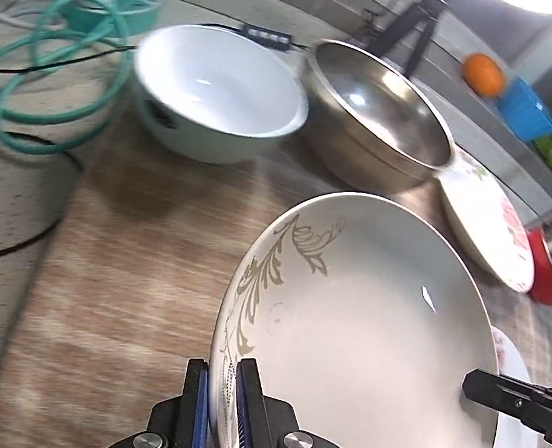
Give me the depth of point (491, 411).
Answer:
0.177 meters
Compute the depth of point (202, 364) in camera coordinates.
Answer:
0.108 meters
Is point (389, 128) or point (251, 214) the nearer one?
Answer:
point (251, 214)
